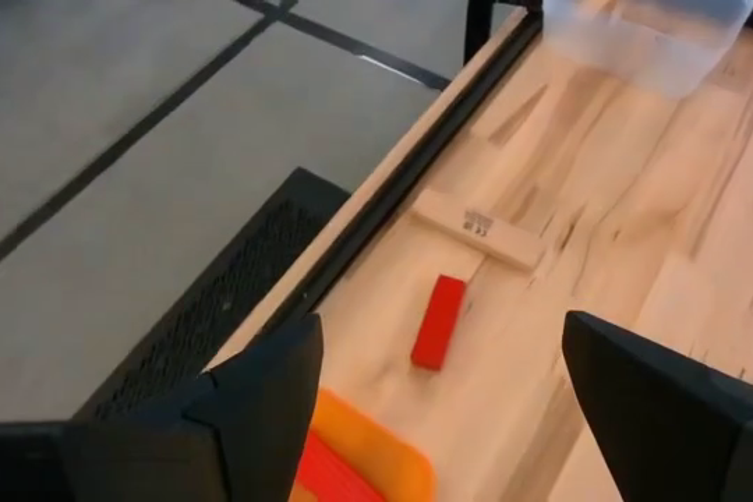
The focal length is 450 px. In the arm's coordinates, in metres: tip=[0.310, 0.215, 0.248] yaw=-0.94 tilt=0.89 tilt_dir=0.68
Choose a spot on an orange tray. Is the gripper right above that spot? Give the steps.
Orange tray: at (367, 453)
Going straight down, the gripper lands at: (439, 460)
Offset right in the picture ≈ -0.050 m
Offset up in the picture ≈ 0.002 m
Picture right, in the arm's axes = (cos(yaw), sin(yaw)) = (cos(-0.94), sin(-0.94)) = (0.590, -0.808)
Picture up, in the arm's axes = (-sin(yaw), cos(yaw)) = (0.808, 0.590)
Move = offset right * picture right + offset up * picture up = -0.050 * (0.590, -0.808) + 0.002 * (0.808, 0.590) = (-0.028, 0.042) m
Goal = tip + move = (0.310, 0.215) + (-0.028, 0.042) = (0.282, 0.257) m
Distance to move = sqrt((-0.028)^2 + 0.042^2) = 0.050 m
Lined up (within 0.02 m)? 0.050 >= 0.02, so no
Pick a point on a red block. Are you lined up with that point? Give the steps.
Red block: at (437, 321)
Going straight down, the gripper lands at: (439, 460)
Offset right in the picture ≈ 0.002 m
Offset up in the picture ≈ 0.100 m
Picture right, in the arm's axes = (cos(yaw), sin(yaw)) = (cos(-0.94), sin(-0.94)) = (0.590, -0.808)
Picture up, in the arm's axes = (-sin(yaw), cos(yaw)) = (0.808, 0.590)
Move = offset right * picture right + offset up * picture up = 0.002 * (0.590, -0.808) + 0.100 * (0.808, 0.590) = (0.082, 0.057) m
Goal = tip + move = (0.310, 0.215) + (0.082, 0.057) = (0.392, 0.272) m
Distance to move = sqrt(0.082^2 + 0.057^2) = 0.100 m
Lined up (within 0.02 m)? 0.100 >= 0.02, so no
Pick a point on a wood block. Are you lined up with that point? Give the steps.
Wood block: at (477, 232)
Going straight down, the gripper lands at: (439, 460)
Offset right in the picture ≈ 0.042 m
Offset up in the picture ≈ 0.183 m
Picture right, in the arm's axes = (cos(yaw), sin(yaw)) = (cos(-0.94), sin(-0.94)) = (0.590, -0.808)
Picture up, in the arm's axes = (-sin(yaw), cos(yaw)) = (0.808, 0.590)
Move = offset right * picture right + offset up * picture up = 0.042 * (0.590, -0.808) + 0.183 * (0.808, 0.590) = (0.173, 0.074) m
Goal = tip + move = (0.310, 0.215) + (0.173, 0.074) = (0.483, 0.289) m
Distance to move = sqrt(0.173^2 + 0.074^2) = 0.188 m
Lined up (within 0.02 m)? 0.188 >= 0.02, so no
